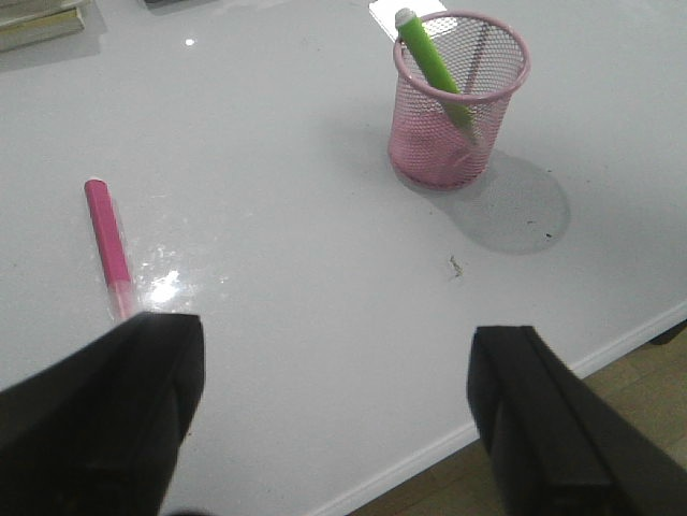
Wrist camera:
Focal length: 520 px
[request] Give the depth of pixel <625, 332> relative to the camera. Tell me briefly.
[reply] Relative to the camera, pixel <625, 332> sits at a depth of 34.8cm.
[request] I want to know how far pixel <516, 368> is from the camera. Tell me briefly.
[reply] Pixel <516, 368> has a depth from the camera of 9.4cm.
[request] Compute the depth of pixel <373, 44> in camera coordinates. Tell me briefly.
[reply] Seen from the camera, pixel <373, 44> lies at a depth of 50.2cm.
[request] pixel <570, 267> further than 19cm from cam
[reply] Yes.
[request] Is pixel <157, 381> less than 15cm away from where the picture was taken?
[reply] Yes.
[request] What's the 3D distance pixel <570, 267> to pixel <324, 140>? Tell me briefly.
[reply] The direct distance between pixel <570, 267> and pixel <324, 140> works out to 21.3cm.
